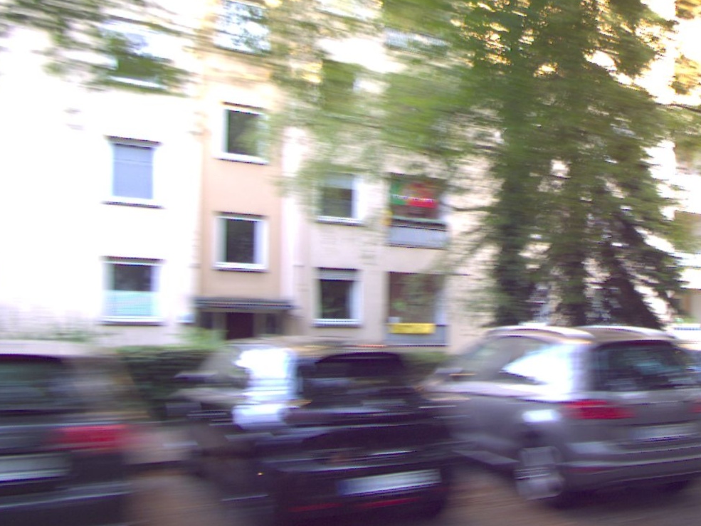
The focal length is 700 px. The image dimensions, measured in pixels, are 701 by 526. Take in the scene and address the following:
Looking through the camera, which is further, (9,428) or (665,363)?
(665,363)

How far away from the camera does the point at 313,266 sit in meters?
19.9

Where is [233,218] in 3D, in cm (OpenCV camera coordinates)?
(-337, -125, 2212)

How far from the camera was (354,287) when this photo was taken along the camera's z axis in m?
20.3

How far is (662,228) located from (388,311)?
8538 millimetres

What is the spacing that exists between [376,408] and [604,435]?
6.61ft

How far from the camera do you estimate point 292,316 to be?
767 inches

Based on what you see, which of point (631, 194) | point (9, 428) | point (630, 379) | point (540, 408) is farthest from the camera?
point (631, 194)

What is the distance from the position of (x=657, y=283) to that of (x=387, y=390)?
1270cm

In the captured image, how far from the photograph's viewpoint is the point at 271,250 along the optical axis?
1974 cm

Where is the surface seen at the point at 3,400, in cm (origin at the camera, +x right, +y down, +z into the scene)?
(-197, 78, 443)

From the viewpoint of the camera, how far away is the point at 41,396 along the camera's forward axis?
4515mm

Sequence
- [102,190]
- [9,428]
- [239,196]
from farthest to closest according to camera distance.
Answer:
1. [239,196]
2. [102,190]
3. [9,428]

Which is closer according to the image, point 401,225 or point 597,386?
point 597,386

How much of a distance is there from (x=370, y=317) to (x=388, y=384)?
15.0 metres

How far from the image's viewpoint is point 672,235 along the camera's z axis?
15.5 meters

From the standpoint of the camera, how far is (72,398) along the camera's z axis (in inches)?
176

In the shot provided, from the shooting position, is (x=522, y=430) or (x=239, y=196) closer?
(x=522, y=430)

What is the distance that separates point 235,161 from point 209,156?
0.64m

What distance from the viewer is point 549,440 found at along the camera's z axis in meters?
5.80

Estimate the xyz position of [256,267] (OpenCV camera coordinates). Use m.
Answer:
(-2.44, 0.16, 19.57)

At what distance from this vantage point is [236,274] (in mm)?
19363

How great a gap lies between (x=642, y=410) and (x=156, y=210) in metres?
15.0
